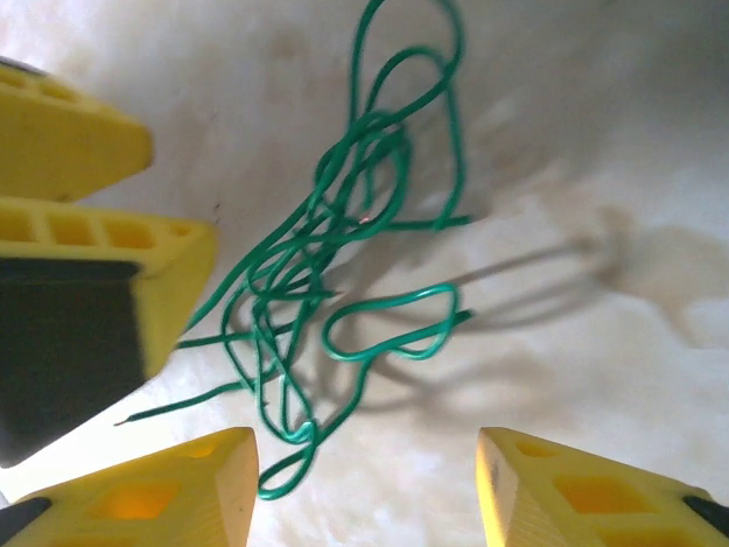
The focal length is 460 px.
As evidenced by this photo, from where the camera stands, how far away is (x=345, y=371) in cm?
16.5

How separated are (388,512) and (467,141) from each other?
0.424ft

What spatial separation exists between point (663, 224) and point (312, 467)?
0.14 metres

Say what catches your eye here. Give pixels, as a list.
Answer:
- green cables [319, 273]

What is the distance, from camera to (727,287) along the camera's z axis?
0.406 feet

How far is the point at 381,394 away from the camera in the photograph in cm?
16.0

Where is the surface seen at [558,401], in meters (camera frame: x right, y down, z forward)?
(0.059, 0.039, 0.139)

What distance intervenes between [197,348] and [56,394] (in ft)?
0.31

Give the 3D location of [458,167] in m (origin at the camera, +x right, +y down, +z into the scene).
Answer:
(0.031, -0.035, 0.150)

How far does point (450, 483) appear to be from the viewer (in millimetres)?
151

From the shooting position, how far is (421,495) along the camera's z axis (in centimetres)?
15.5

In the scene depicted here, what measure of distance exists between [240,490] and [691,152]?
142 millimetres

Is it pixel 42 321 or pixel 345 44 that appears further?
pixel 345 44

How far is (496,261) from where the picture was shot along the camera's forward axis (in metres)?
0.15

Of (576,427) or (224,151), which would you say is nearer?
(576,427)

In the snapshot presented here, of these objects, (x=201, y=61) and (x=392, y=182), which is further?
(x=201, y=61)

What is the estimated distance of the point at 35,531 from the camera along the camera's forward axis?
0.06 meters

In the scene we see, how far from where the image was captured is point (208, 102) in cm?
18.7
